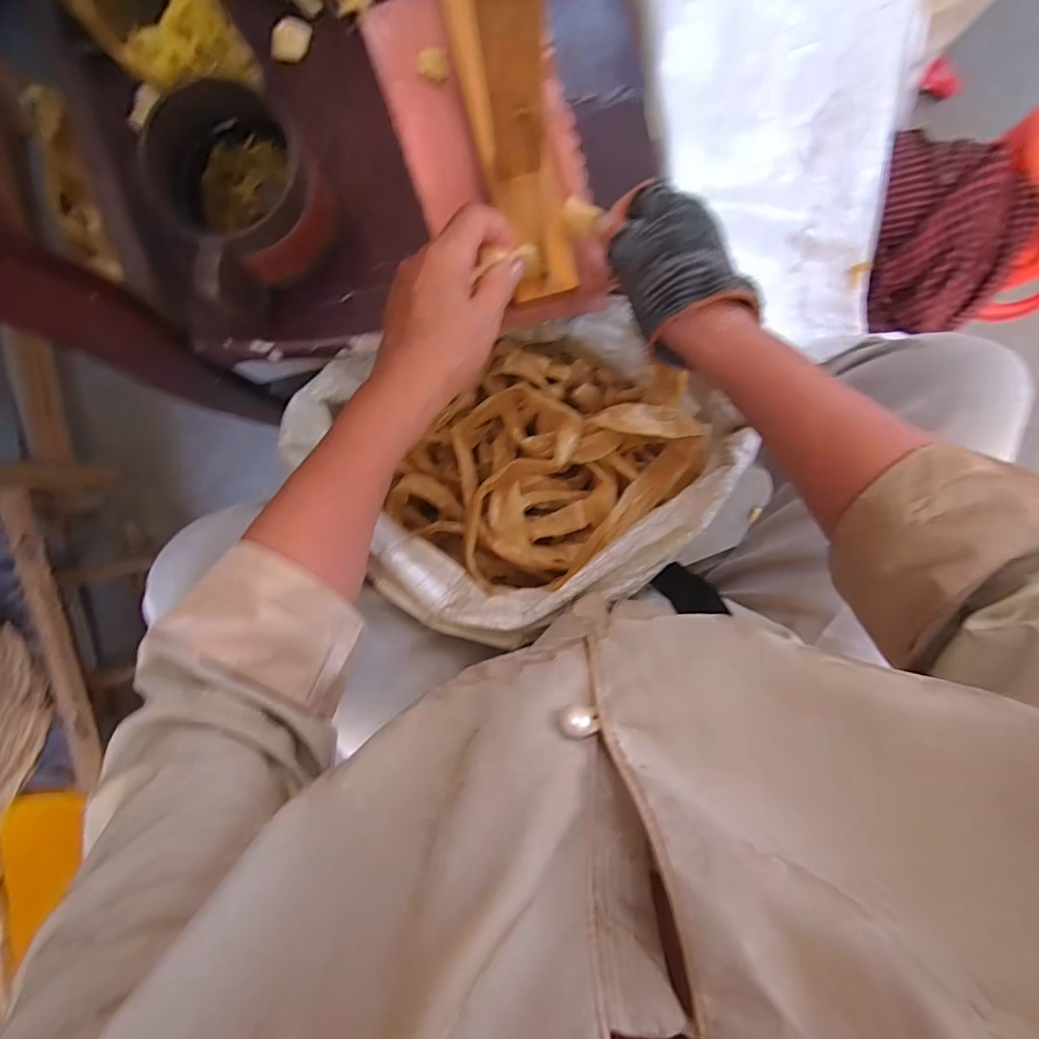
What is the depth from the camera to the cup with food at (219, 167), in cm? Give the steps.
Edges: (173, 90), (300, 279)
Real span parallel to the image plane ≈ 14.9 cm
Span in pixels = √((300 − 173)² + (279 − 90)²) = 228 px
Focal length ≈ 510 px
Distance from the camera = focal length × real span ÷ span in pixels = 510 × 14.9 ÷ 228 = 33.3 cm
